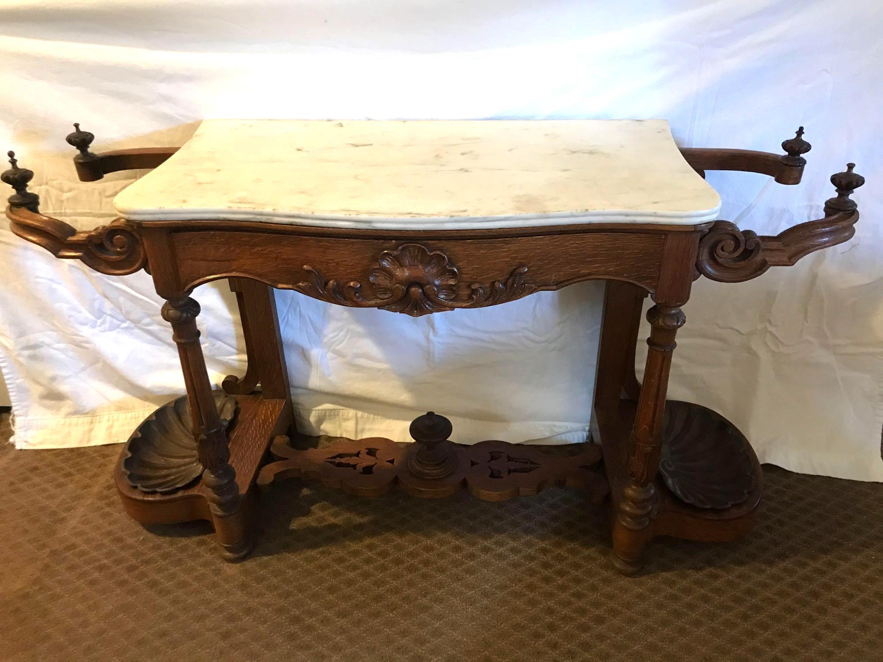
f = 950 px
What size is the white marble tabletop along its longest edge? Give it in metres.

0.96

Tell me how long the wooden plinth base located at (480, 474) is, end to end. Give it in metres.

1.33

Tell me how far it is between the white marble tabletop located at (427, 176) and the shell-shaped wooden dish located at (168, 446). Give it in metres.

0.91

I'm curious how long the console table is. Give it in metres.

1.42

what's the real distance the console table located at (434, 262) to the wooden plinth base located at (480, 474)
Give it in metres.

0.60

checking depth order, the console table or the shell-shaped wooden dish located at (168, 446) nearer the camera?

console table

